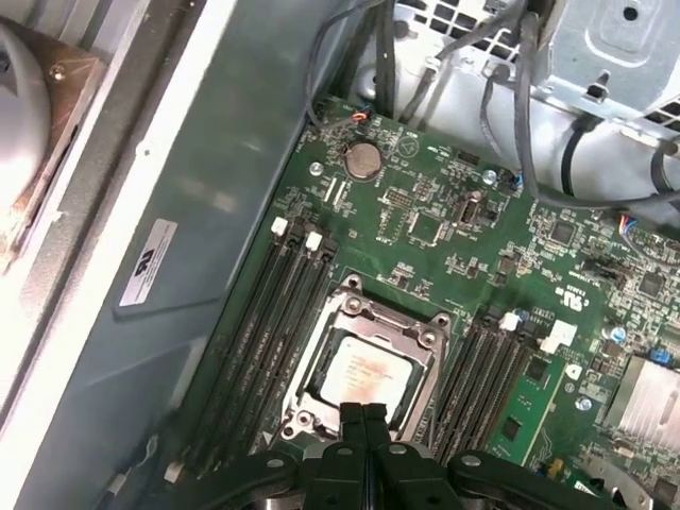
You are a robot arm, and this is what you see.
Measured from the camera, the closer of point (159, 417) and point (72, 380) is point (72, 380).
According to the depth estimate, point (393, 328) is 9.3 in from the camera.
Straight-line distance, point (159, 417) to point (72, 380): 5.8 in.
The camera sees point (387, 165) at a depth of 9.7 in.
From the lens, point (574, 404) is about 9.4 in away.
